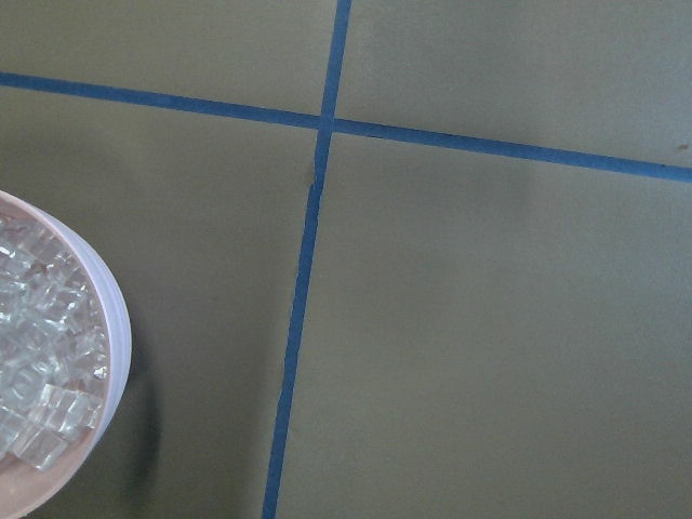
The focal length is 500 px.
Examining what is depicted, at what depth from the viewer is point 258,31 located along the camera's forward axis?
0.367m

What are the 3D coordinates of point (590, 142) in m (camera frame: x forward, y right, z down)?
(0.364, 0.177, -0.084)

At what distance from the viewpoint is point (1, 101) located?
0.371 m

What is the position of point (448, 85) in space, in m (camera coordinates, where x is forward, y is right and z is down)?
(0.365, 0.074, -0.126)

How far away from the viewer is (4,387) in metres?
0.313

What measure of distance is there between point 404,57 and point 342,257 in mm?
153

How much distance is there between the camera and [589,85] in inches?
14.30

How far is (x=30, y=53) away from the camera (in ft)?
1.213

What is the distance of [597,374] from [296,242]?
0.241 metres

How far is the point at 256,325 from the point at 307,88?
179 mm

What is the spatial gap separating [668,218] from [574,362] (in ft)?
0.412

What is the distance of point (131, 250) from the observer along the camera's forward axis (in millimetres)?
371

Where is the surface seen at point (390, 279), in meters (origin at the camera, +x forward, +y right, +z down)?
(0.368, 0.032, 0.016)

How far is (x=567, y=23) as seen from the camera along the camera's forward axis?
0.363 meters

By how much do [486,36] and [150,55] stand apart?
0.246 metres

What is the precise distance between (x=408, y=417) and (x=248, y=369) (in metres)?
0.124

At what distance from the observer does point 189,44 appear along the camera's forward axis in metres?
0.368

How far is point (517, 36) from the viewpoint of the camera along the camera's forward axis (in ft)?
1.192
